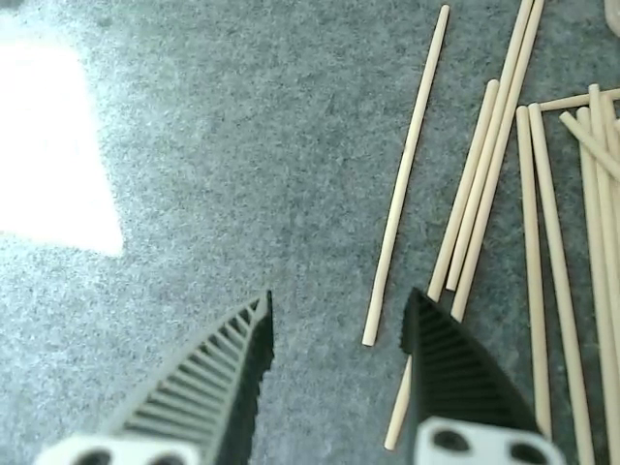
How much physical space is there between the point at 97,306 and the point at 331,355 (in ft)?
0.43

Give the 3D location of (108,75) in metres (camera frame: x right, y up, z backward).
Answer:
(-0.126, 0.099, -0.277)

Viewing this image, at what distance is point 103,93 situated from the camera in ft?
0.90

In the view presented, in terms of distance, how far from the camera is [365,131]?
0.24 meters

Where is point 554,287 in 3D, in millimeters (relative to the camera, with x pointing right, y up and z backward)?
(117, -26, -209)

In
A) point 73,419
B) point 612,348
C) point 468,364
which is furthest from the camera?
point 73,419

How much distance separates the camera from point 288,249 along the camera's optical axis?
0.767 feet

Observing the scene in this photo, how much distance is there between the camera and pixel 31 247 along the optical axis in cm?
25.7

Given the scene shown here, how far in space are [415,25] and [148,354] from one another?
23.5cm

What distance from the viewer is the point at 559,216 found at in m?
0.22

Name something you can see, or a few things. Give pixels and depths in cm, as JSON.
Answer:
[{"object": "lone chopstick", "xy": [407, 174], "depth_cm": 23.0}]

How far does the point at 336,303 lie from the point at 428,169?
0.09 m

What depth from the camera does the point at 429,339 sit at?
0.11m

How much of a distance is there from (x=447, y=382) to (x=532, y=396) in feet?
0.44

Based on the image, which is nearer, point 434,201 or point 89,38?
point 434,201

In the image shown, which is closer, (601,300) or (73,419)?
(601,300)

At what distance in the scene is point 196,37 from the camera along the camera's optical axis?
0.27m

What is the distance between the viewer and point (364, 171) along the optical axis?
0.24 meters
